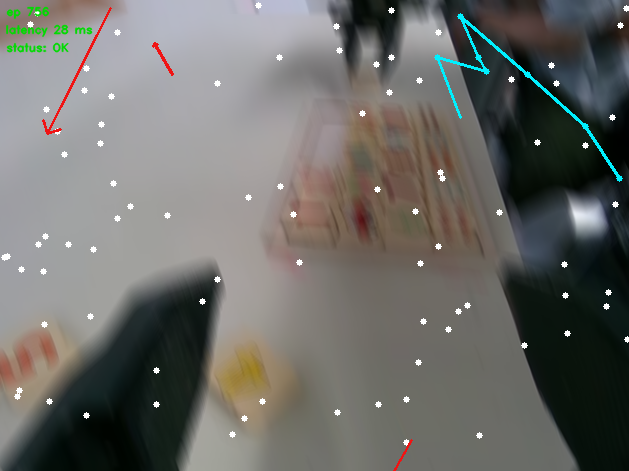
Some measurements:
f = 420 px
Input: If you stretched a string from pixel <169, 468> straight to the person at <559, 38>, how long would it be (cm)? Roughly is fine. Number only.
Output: 122
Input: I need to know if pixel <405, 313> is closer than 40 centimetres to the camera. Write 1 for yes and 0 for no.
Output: 1
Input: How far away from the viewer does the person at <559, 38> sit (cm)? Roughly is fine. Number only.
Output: 98
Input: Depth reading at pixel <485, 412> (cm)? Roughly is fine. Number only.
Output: 16
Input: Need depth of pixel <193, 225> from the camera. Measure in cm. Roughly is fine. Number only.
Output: 26
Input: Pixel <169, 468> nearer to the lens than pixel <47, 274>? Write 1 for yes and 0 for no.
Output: 1
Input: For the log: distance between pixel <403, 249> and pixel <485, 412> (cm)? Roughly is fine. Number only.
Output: 9
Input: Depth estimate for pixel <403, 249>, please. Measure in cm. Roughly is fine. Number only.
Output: 23
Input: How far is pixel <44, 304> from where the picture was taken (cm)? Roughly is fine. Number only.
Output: 21
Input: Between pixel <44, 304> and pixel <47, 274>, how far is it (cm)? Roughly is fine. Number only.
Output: 2
